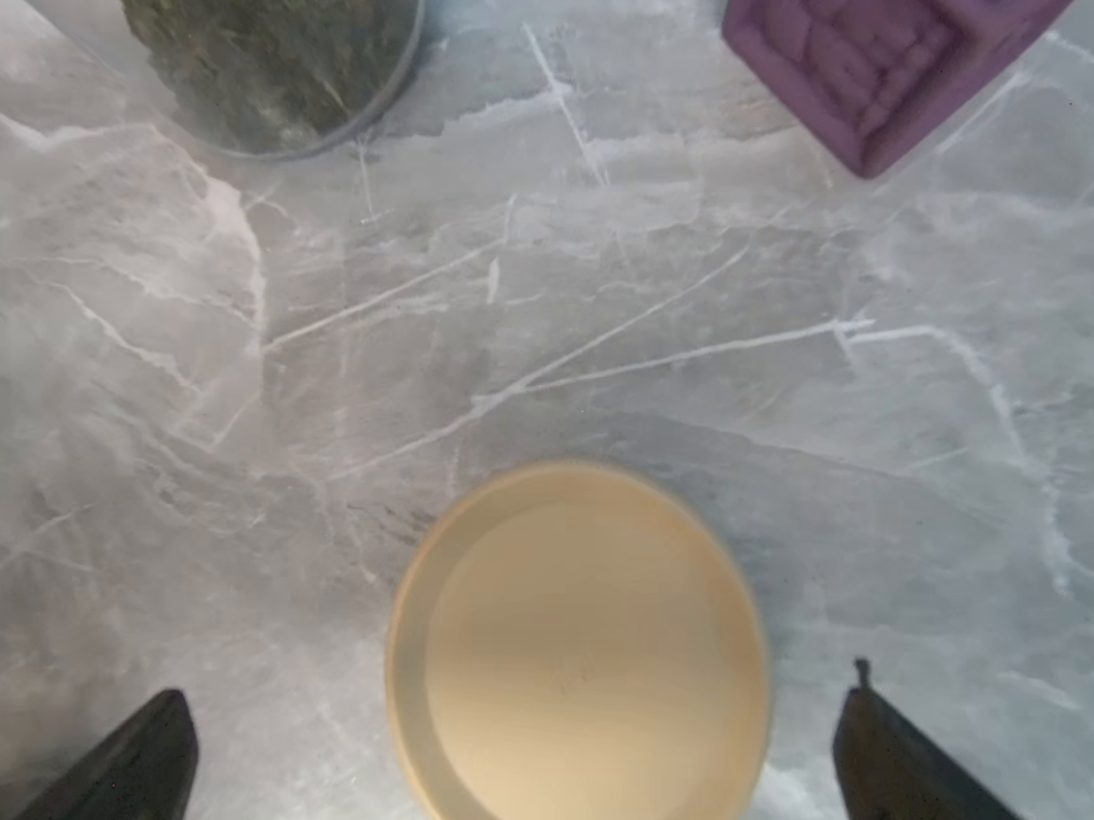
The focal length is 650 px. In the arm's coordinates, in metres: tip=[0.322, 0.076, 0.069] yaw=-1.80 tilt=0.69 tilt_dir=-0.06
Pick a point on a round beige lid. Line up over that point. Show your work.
Round beige lid: pixel (576, 644)
Where the gripper would land: (548, 655)
Error right in the image ~ 0.006 m
Error up in the image ~ 0.002 m
Image right, in the arm's axes = (cos(yaw), sin(yaw)) = (cos(-1.80), sin(-1.80)) = (-0.227, -0.974)
Image up, in the arm's axes = (-sin(yaw), cos(yaw)) = (0.974, -0.227)
Move = error right * image right + error up * image up = 0.006 * (-0.227, -0.974) + 0.002 * (0.974, -0.227) = (0.001, -0.006) m
Target = tip + move = (0.322, 0.076) + (0.001, -0.006) = (0.323, 0.070) m
Length of the move = sqrt(0.001**2 + (-0.006)**2) = 0.006 m
Already lined up (within 0.02 m)? 0.006 < 0.02, so yes
